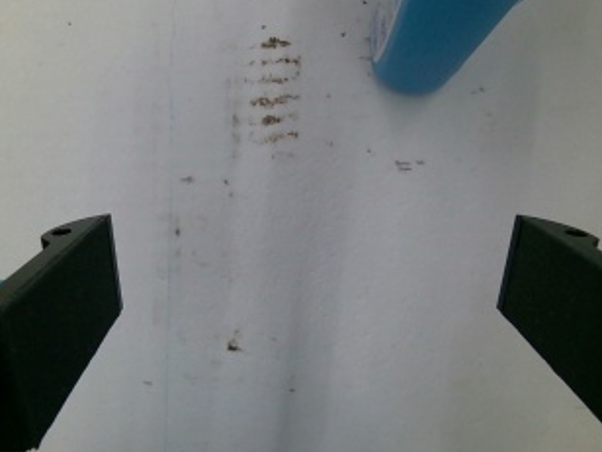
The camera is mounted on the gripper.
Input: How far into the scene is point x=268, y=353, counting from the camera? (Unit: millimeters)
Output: 250 mm
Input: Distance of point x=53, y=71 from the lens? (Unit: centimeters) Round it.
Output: 25 cm
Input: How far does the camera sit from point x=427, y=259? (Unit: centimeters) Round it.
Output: 25 cm
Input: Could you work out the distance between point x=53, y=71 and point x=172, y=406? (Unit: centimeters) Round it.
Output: 22 cm
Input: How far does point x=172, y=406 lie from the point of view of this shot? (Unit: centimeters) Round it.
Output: 25 cm
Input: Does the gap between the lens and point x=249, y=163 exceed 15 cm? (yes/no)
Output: Yes
